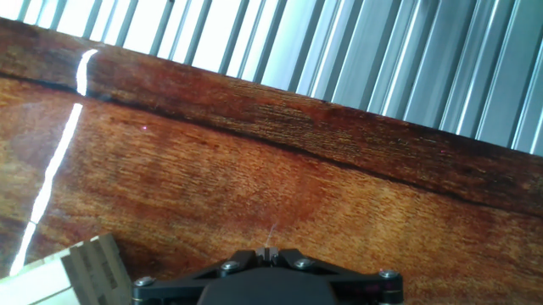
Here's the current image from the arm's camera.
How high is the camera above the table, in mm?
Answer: 418mm
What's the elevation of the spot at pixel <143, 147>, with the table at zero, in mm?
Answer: 0mm
